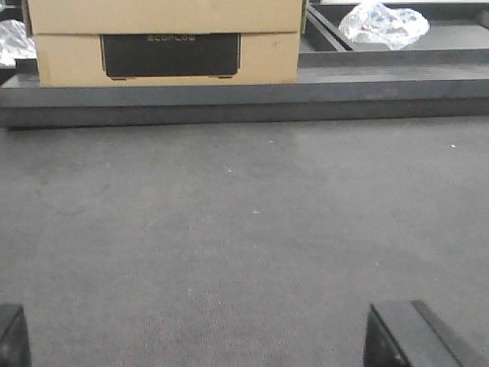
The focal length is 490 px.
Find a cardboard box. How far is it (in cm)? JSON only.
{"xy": [105, 32], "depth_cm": 82.7}
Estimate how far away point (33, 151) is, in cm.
82.9
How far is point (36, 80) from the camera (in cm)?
104.2
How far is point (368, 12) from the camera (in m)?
1.65
